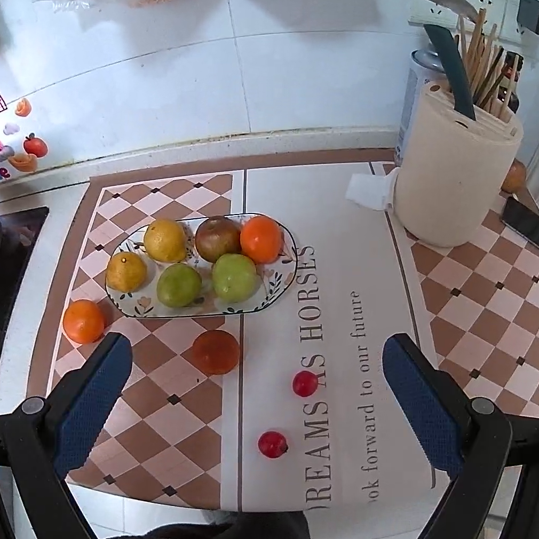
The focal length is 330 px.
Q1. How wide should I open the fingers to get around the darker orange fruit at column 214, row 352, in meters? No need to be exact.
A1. 0.06 m

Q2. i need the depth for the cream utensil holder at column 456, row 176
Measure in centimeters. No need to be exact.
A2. 34 cm

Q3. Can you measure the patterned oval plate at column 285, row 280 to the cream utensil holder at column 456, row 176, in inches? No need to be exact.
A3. 10 in

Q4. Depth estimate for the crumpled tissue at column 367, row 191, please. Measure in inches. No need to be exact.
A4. 20 in

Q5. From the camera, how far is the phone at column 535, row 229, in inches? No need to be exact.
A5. 16 in

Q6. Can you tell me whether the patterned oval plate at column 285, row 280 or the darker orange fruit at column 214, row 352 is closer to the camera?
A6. the darker orange fruit

